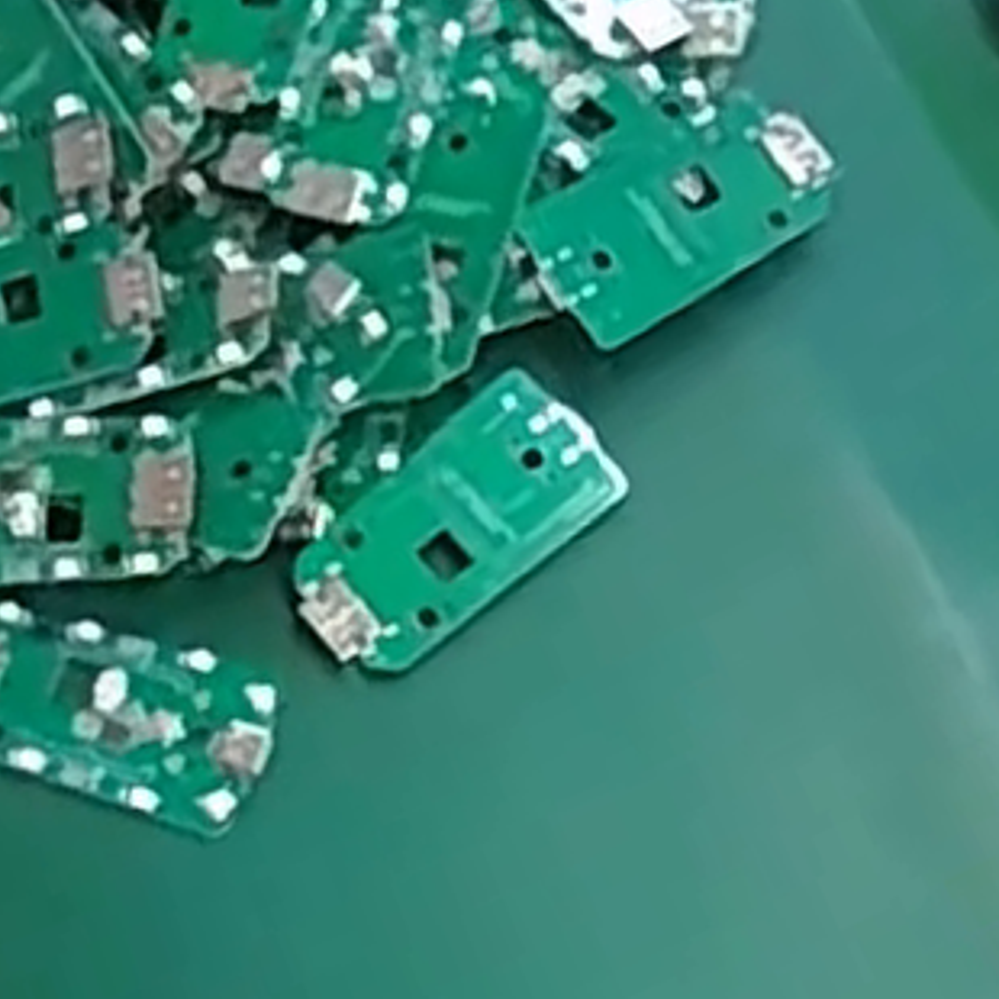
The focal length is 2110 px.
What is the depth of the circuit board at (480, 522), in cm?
38.7
